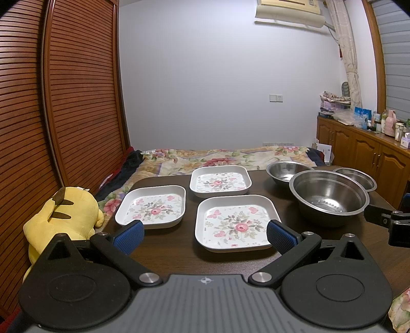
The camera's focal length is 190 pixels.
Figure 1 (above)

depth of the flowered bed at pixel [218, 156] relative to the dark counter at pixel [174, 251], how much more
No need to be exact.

1.2m

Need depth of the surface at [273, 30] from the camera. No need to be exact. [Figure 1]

1.7m

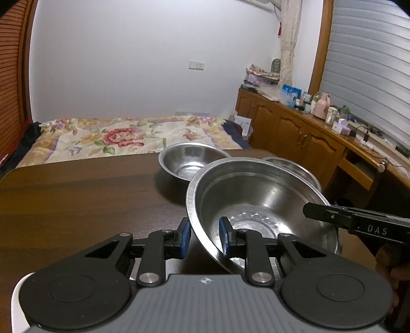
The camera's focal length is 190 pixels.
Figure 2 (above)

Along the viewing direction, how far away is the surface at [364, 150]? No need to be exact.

0.9m

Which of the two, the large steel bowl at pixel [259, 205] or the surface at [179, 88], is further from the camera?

the surface at [179, 88]

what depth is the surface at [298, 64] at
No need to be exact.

1.7m

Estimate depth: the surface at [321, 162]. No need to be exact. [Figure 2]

1.2m

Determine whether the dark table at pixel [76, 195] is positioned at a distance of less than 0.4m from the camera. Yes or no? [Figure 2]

yes

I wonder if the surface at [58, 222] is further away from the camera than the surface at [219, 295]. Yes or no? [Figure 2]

yes

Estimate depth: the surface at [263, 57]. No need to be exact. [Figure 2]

2.0m

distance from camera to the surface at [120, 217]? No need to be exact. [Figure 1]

0.4m

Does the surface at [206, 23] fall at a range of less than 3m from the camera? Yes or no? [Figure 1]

yes

